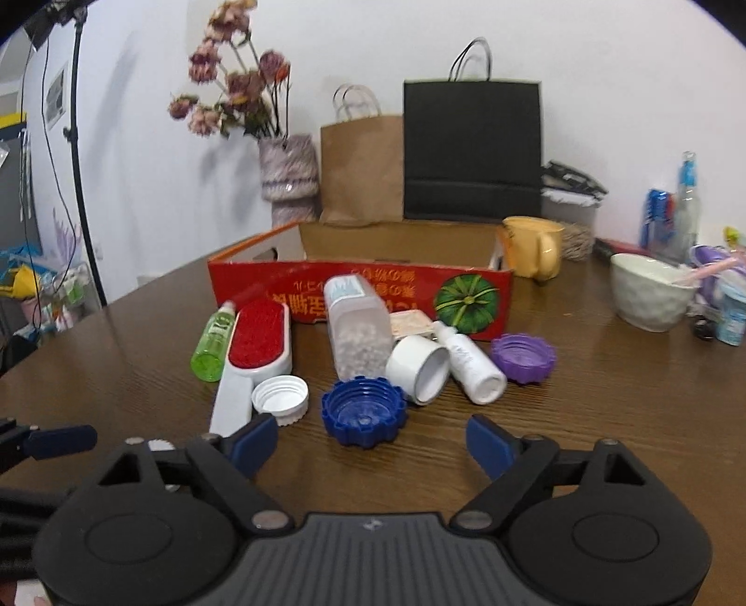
If only the left half of the picture were kept, would the green bottle located at (208,361) be cropped out?

no

If the green bottle located at (208,361) and the white bottle located at (483,382) traded places in a tray, with the green bottle located at (208,361) moving to where the white bottle located at (483,382) is, which way in the image would the green bottle located at (208,361) move, left or right?

right

